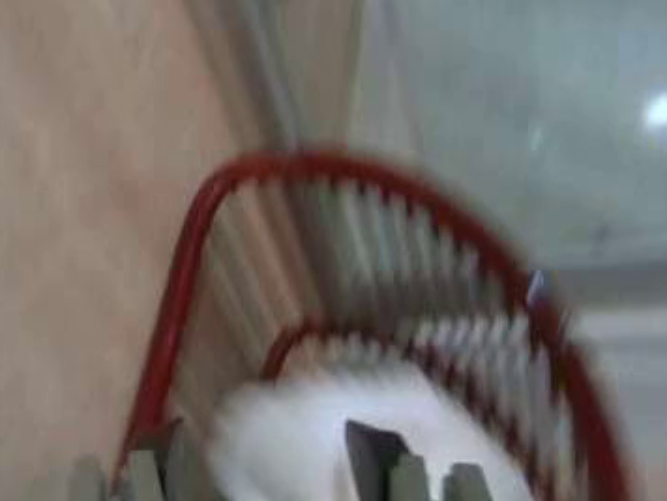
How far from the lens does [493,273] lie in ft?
1.064

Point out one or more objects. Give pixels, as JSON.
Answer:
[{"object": "hamper", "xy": [416, 355]}]

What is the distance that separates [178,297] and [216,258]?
6.0cm

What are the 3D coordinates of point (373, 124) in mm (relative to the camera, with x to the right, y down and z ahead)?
(30, -75, 501)

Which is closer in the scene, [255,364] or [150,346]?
[150,346]

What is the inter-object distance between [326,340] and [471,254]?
174mm

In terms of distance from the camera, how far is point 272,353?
18.81 inches

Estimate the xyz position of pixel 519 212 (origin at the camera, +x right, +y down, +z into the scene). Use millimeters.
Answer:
(149, -23, 532)

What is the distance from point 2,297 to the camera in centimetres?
24.2

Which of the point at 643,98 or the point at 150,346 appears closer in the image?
the point at 150,346

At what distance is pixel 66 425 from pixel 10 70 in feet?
0.413

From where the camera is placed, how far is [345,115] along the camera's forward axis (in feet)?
1.614

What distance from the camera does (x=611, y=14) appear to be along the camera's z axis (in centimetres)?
42.4

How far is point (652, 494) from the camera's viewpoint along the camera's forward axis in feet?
2.091

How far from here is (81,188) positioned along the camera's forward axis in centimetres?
29.2

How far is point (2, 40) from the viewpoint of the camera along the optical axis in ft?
0.801

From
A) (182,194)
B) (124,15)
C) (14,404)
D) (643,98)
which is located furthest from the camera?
(643,98)

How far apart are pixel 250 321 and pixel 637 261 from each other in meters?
0.318
